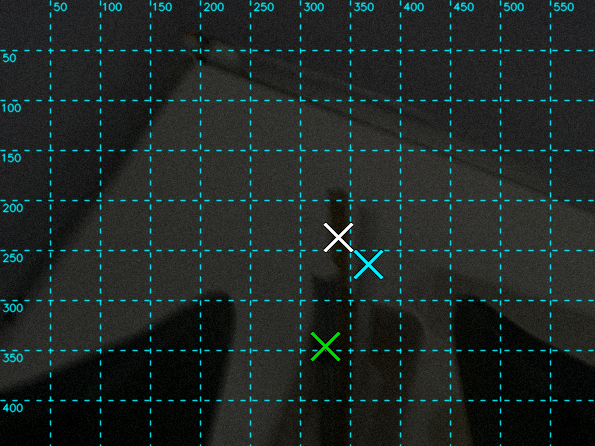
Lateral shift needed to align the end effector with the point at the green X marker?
Left by 8 millimetres
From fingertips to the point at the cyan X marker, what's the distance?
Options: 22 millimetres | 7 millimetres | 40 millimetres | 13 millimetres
40 millimetres
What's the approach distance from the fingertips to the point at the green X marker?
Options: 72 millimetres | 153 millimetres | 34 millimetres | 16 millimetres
16 millimetres
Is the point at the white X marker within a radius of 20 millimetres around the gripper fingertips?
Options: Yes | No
No
